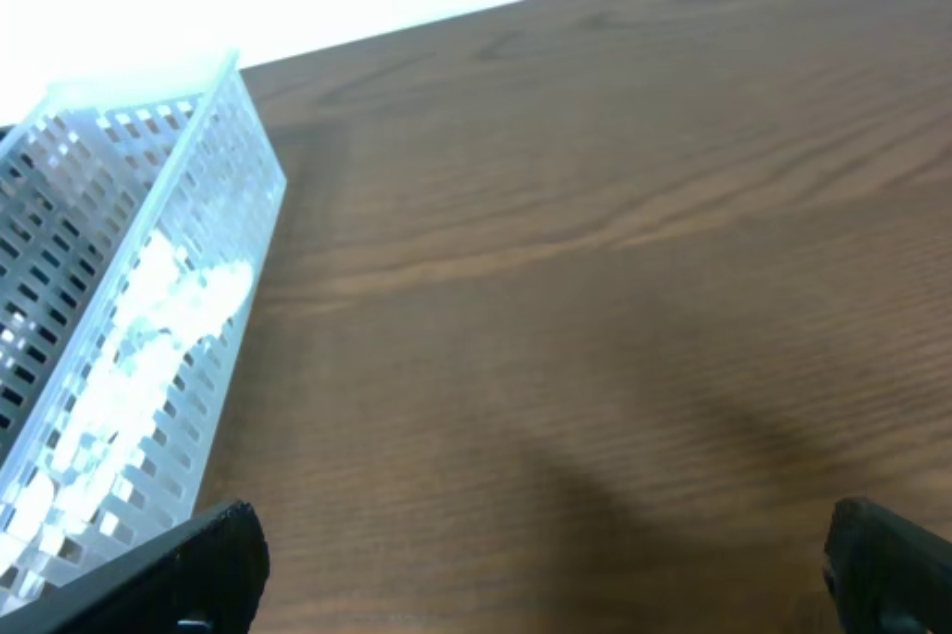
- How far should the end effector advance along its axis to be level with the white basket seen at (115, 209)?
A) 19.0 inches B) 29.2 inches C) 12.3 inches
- C
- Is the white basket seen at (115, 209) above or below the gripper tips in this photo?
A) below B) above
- B
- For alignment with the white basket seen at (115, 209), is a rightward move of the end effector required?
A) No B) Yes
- A
